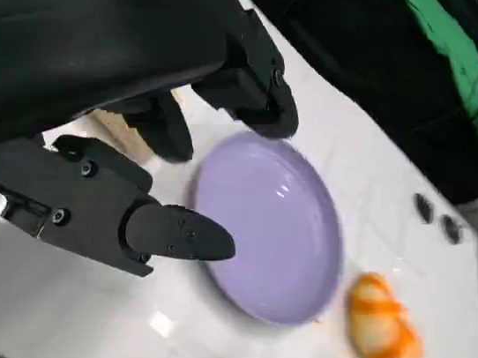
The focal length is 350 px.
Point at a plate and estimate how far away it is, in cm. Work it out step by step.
Pixel: (257, 187)
Edges: (248, 132), (290, 324)
Size in the image = sqrt((290 - 248)^2 + (324 - 132)^2) = 197 px
Actual size ≈ 19.8 cm
Distance = focal length * actual size / size in the image = 350 * 19.8 / 197 = 35.2 cm
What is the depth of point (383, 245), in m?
0.494
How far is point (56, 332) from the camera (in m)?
0.227
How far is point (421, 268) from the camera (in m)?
0.529
